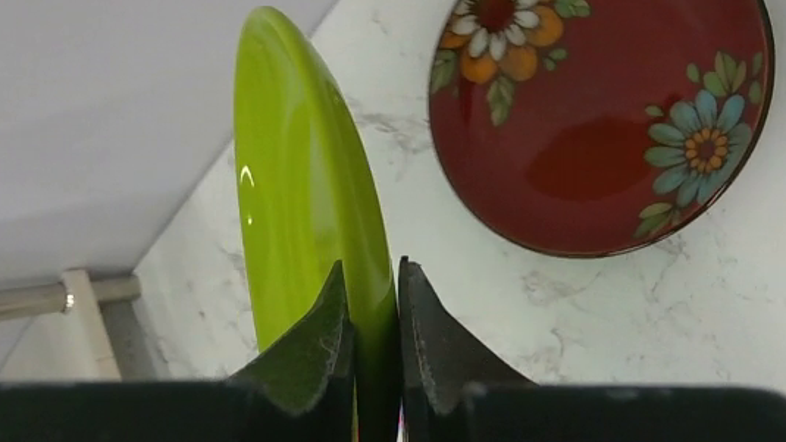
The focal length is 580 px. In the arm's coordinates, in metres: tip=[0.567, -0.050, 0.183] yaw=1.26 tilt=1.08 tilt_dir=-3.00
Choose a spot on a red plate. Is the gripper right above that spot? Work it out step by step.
Red plate: at (606, 84)
Going straight down, the gripper lands at: (584, 252)
Offset right in the picture ≈ 0.010 m
Offset up in the picture ≈ 0.077 m
Picture right, in the arm's axes = (cos(yaw), sin(yaw)) = (cos(1.26), sin(1.26)) = (0.306, 0.952)
Picture up, in the arm's axes = (-sin(yaw), cos(yaw)) = (-0.952, 0.306)
Move = offset right · picture right + offset up · picture up = 0.010 · (0.306, 0.952) + 0.077 · (-0.952, 0.306) = (-0.070, 0.033) m
New position = tip + move = (0.567, -0.050) + (-0.070, 0.033) = (0.497, -0.017) m
Length of the move = √((-0.070)² + 0.033²) = 0.077 m
Lined up (within 0.02 m)? 0.077 ≥ 0.02, so no
